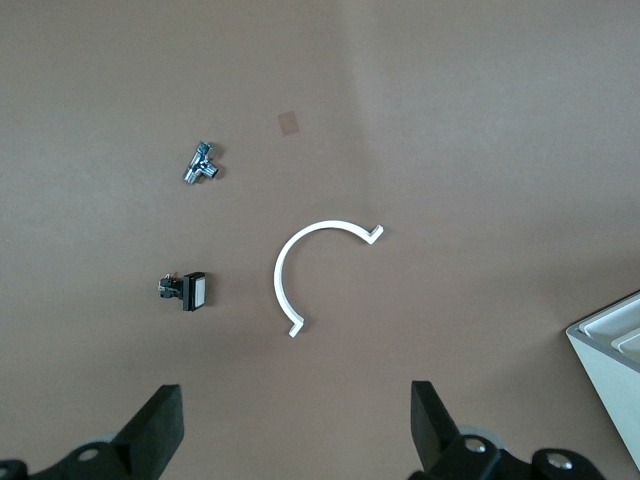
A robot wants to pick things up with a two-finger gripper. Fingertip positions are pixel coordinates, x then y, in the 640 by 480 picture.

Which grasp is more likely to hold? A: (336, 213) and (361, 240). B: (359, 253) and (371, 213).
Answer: B

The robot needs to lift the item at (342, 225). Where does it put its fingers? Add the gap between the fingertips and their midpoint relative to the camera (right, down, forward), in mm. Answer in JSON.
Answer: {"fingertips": [[354, 243], [357, 215]], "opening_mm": 38, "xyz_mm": [46, -20, 540]}

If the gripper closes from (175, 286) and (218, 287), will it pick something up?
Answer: Yes

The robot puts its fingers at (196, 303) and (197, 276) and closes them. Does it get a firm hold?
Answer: No

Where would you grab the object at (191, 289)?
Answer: [[196, 260], [197, 319]]

